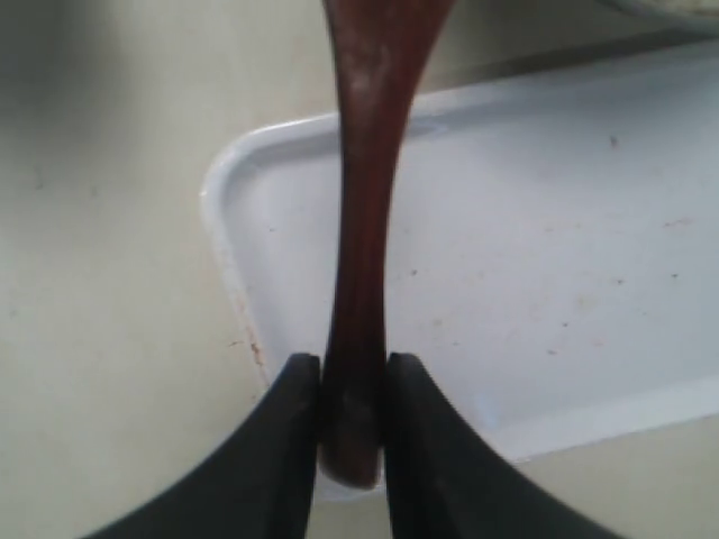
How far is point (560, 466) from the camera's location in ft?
0.982

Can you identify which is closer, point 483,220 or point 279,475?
point 279,475

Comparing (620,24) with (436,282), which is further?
(436,282)

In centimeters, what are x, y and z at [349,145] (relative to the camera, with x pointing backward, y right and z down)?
(-8.9, -0.1, -1.6)

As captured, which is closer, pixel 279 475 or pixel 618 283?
pixel 279 475

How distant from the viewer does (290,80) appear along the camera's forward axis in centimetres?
17.9

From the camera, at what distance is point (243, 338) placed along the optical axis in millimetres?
226

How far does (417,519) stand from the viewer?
0.075m

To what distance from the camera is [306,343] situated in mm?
231

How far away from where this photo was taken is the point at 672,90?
0.658 ft

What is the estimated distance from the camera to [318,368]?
10.7 centimetres

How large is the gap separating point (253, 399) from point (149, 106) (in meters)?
0.131

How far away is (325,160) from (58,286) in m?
0.107

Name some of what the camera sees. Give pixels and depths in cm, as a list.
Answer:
- dark reddish-brown spoon [364, 225]: 9.4 cm
- white rectangular tray [539, 281]: 23.3 cm

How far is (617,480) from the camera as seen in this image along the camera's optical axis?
1.027 feet

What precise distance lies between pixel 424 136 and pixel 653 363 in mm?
169

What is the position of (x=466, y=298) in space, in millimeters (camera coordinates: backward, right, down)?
(-232, 46, 22)

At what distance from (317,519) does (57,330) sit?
0.536 ft
